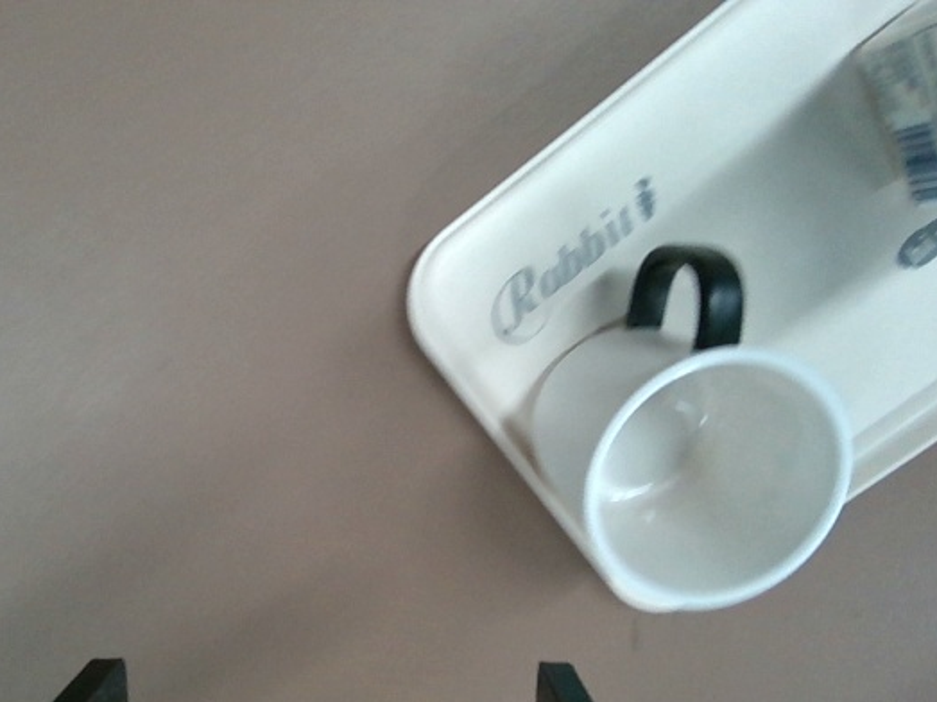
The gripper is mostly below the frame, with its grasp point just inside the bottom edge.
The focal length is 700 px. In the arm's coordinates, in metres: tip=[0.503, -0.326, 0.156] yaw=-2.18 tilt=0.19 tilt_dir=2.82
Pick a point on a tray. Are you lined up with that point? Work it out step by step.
Tray: at (746, 147)
Spot straight below the gripper: (332, 475)
Offset right in the image ≈ 0.179 m
Offset up in the image ≈ 0.141 m
Image right, in the arm's axes = (cos(yaw), sin(yaw)) = (cos(-2.18), sin(-2.18)) = (-0.572, -0.820)
Image up, in the arm's axes = (-sin(yaw), cos(yaw)) = (0.820, -0.572)
Move = offset right · image right + offset up · image up = 0.179 · (-0.572, -0.820) + 0.141 · (0.820, -0.572) = (0.013, -0.227) m
Goal = tip + move = (0.503, -0.326) + (0.013, -0.227) = (0.516, -0.553) m
Length of the move = √(0.013² + (-0.227)²) = 0.227 m
Lined up (within 0.02 m)? 0.227 ≥ 0.02, so no
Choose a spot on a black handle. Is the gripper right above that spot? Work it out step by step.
Black handle: at (721, 291)
Spot straight below the gripper: (332, 475)
Offset right in the image ≈ 0.134 m
Offset up in the image ≈ 0.087 m
Image right, in the arm's axes = (cos(yaw), sin(yaw)) = (cos(-2.18), sin(-2.18)) = (-0.572, -0.820)
Image up, in the arm's axes = (-sin(yaw), cos(yaw)) = (0.820, -0.572)
Move = offset right · image right + offset up · image up = 0.134 · (-0.572, -0.820) + 0.087 · (0.820, -0.572) = (-0.005, -0.160) m
Goal = tip + move = (0.503, -0.326) + (-0.005, -0.160) = (0.498, -0.486) m
Length of the move = √((-0.005)² + (-0.160)²) = 0.160 m
Lined up (within 0.02 m)? 0.160 ≥ 0.02, so no
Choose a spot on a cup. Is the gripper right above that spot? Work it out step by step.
Cup: at (697, 457)
Spot straight below the gripper: (332, 475)
Offset right in the image ≈ 0.172 m
Offset up in the image ≈ 0.005 m
Image right, in the arm's axes = (cos(yaw), sin(yaw)) = (cos(-2.18), sin(-2.18)) = (-0.572, -0.820)
Image up, in the arm's axes = (-sin(yaw), cos(yaw)) = (0.820, -0.572)
Move = offset right · image right + offset up · image up = 0.172 · (-0.572, -0.820) + 0.005 · (0.820, -0.572) = (-0.094, -0.144) m
Goal = tip + move = (0.503, -0.326) + (-0.094, -0.144) = (0.409, -0.470) m
Length of the move = √((-0.094)² + (-0.144)²) = 0.172 m
Lined up (within 0.02 m)? 0.172 ≥ 0.02, so no
